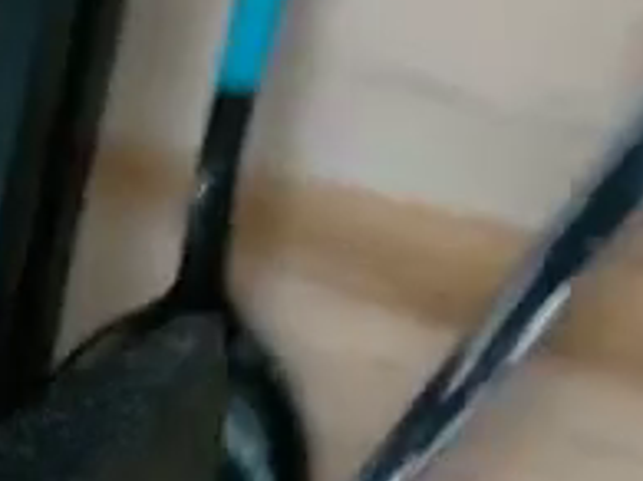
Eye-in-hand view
(1) What's the camera's distance to the spot at (268, 238)?
Solution: Approximately 14.2 cm.
(2) closest to cam between the spot at (77, 456) and the spot at (179, 182)?
Solution: The spot at (77, 456).
(3) Please report the distance between the lens and the spot at (605, 113).
Solution: Approximately 13.0 cm.
(4) Distance of the spot at (357, 67) from the lens?
Solution: Approximately 13.7 cm.
(5) Please report the distance between the lens and the spot at (450, 140).
Solution: Approximately 13.5 cm.
(6) distance camera the spot at (28, 347)
Solution: Approximately 14.4 cm.
(7) So how far is the spot at (77, 456) from the spot at (268, 238)?
Solution: Approximately 6.8 cm.
